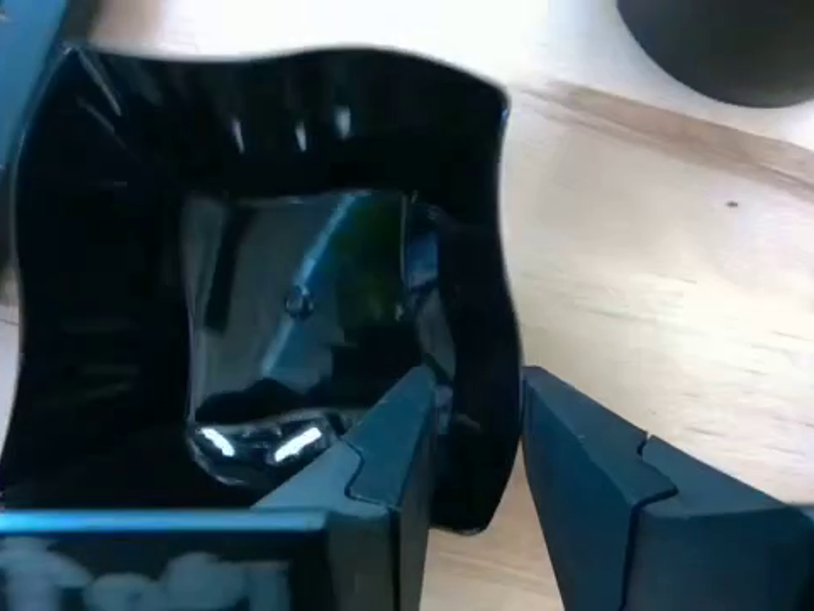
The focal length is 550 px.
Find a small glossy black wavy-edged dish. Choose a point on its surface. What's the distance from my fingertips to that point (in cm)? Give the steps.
Where the fingertips would meet: pixel (490, 397), depth ≈ 10.9 cm
Small glossy black wavy-edged dish: pixel (256, 204), depth ≈ 12.8 cm
Forward = object depth - fingertip depth = 12.8 - 10.9 = 1.9 cm
Right of the fingertips ≈ -5.2 cm
Down from the fingertips ≈ -4.1 cm
Distance = √(forward² + right² + down²) = √(1.9² + (-5.2)² + (-4.1)²) = 6.9 cm
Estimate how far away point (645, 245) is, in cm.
13.9
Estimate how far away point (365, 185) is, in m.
0.128
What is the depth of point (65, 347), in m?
0.111
